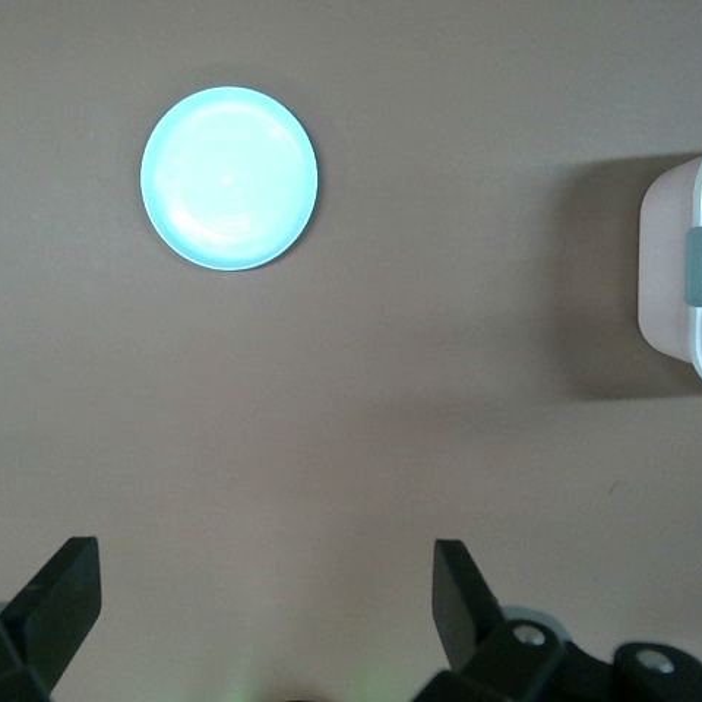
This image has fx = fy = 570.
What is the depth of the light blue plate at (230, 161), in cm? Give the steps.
Physical size ~ 18.6 cm
Edge pixels: (228, 87), (228, 269)
Size in pixels = 269 - 87 = 182 px
Depth = focal length * physical size / size in pixels = 570 * 18.6 / 182 = 58.3 cm
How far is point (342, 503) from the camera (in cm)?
65.9
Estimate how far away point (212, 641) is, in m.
0.69
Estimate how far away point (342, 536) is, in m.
0.67
